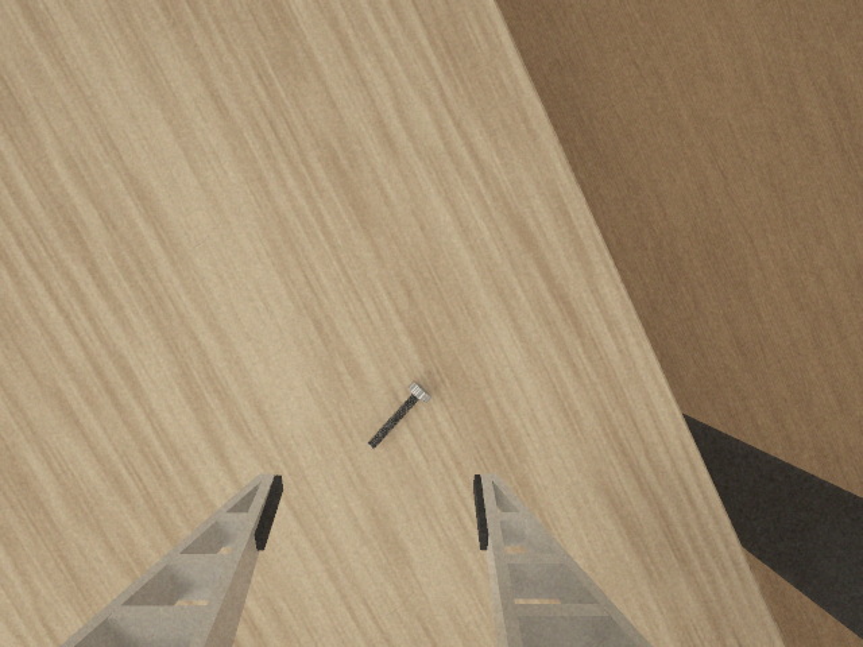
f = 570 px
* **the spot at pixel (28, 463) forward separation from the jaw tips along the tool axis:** 15.6 cm
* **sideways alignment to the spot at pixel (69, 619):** left: 19.6 cm
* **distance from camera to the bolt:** 32.7 cm
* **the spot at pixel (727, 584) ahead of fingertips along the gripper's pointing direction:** 14.8 cm
